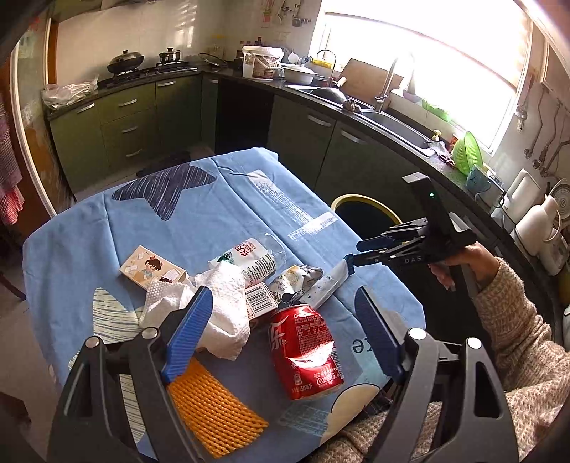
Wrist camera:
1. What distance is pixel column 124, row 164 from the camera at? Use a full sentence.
Seen from the camera, pixel column 124, row 164 lies at a depth of 54.4 inches.
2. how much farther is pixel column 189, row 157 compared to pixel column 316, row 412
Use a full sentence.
Relative to pixel column 316, row 412, pixel column 189, row 157 is further back by 60.2 inches.
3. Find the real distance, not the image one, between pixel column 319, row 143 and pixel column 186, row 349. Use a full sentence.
Pixel column 319, row 143 and pixel column 186, row 349 are 39.6 inches apart.
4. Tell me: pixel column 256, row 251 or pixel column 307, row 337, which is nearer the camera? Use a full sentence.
Between pixel column 256, row 251 and pixel column 307, row 337, the one closer to the camera is pixel column 307, row 337.
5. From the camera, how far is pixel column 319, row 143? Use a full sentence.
Pixel column 319, row 143 lies at roughly 37.3 inches from the camera.
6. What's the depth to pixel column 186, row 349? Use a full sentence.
From the lens, pixel column 186, row 349 is about 3.2 inches away.
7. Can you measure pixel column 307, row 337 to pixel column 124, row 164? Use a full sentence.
The actual distance between pixel column 307, row 337 and pixel column 124, row 164 is close to 74.2 inches.
